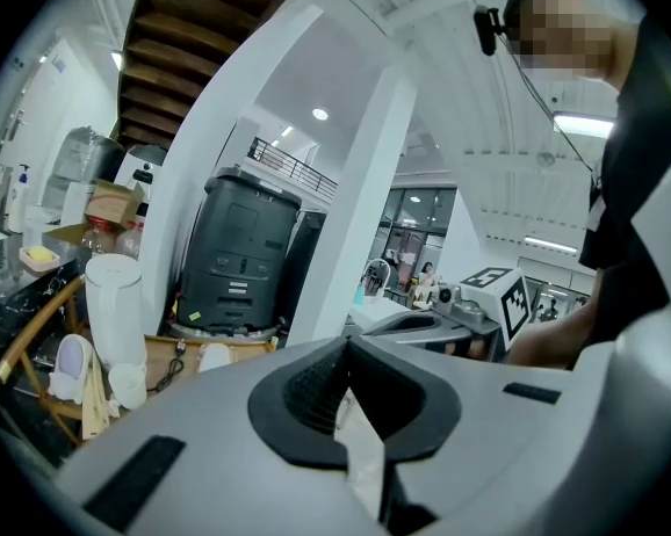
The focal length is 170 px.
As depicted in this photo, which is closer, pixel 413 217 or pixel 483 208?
pixel 483 208

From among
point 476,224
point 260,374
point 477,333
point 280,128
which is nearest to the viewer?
point 260,374

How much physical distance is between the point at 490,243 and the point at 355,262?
18.154ft

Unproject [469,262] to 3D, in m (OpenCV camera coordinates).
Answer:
(4.042, -0.104, 4.448)

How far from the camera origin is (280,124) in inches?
166.45

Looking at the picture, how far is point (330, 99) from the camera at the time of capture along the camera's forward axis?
3129 millimetres

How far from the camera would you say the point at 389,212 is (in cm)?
703.2

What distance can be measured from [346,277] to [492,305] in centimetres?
81.1

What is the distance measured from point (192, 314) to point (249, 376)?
107.4 centimetres

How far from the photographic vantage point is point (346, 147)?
507.6cm

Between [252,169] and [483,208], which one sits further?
[252,169]

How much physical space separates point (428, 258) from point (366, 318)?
5.794 m

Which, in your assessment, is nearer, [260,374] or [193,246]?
[260,374]

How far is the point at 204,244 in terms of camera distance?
79.1cm

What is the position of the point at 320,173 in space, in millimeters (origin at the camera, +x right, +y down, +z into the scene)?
(-584, -3558, 6043)

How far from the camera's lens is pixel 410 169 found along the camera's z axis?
18.345 ft

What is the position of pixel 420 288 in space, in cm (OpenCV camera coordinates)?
(183.0, 45.8, 351.3)

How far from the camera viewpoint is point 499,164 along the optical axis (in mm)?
1583

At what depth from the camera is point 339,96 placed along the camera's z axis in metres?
2.994

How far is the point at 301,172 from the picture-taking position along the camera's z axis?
579.5 cm

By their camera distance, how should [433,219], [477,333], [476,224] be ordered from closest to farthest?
[477,333]
[476,224]
[433,219]

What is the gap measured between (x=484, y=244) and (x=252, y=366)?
243.07 inches

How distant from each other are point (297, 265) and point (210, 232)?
0.701 metres
